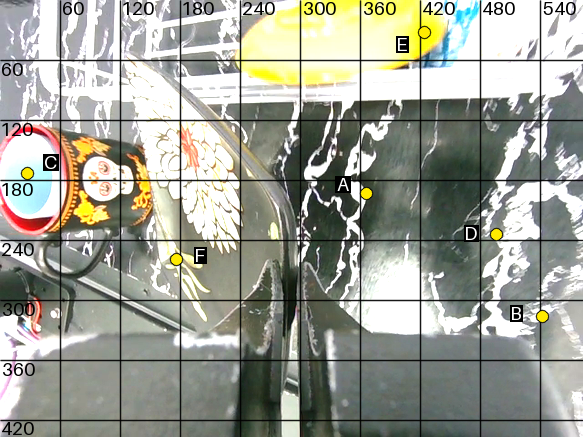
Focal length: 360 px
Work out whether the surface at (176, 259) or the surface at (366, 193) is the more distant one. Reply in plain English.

Farther: the surface at (366, 193)

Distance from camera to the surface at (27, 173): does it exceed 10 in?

Yes

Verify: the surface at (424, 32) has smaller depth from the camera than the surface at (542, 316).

Yes

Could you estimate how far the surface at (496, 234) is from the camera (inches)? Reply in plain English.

11.3 in, roughly.

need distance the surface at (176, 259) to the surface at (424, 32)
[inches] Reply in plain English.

Just about 8.1 in.

